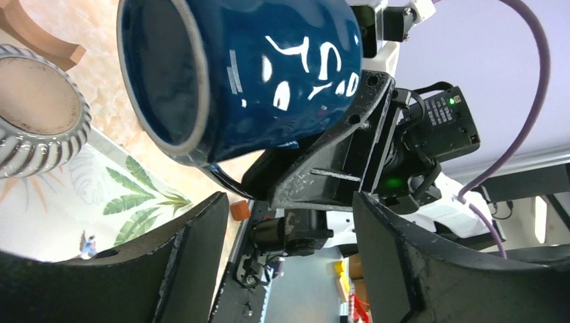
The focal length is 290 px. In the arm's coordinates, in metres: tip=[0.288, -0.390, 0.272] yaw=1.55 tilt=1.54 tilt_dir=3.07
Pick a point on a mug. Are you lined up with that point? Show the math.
Mug: at (240, 67)
Going straight down, the gripper lands at: (38, 268)
Gap right in the picture ≈ -0.072 m, ignoring height (the point only appears right of the landing spot because of the viewpoint)
Gap up in the picture ≈ 0.007 m
Picture right, in the arm's axes = (cos(yaw), sin(yaw)) = (cos(1.55), sin(1.55)) = (0.021, 1.000)
Picture up, in the arm's axes = (-sin(yaw), cos(yaw)) = (-1.000, 0.021)
Move = gap right · picture right + gap up · picture up = -0.072 · (0.021, 1.000) + 0.007 · (-1.000, 0.021) = (-0.009, -0.072) m
Goal = tip + move = (0.288, -0.390) + (-0.009, -0.072) = (0.279, -0.462) m
Length of the move = √((-0.009)² + (-0.072)²) = 0.073 m
Lined up (within 0.02 m)? 0.073 ≥ 0.02, so no
